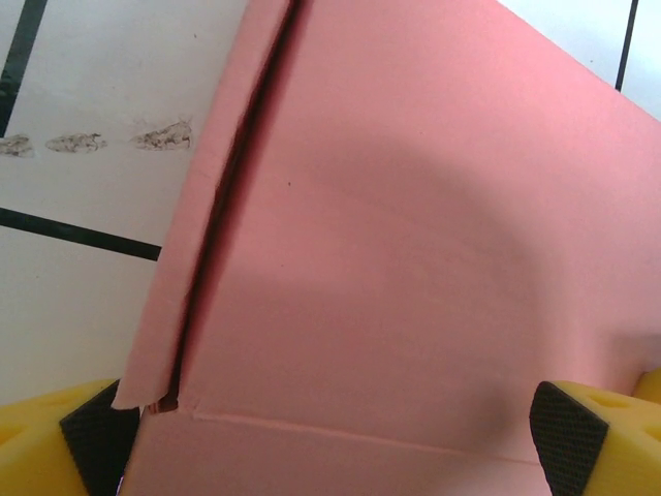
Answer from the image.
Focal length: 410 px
Should the TCP slide left or right to align with the pink box located at x=391, y=258?
Right, as far as I can tell.
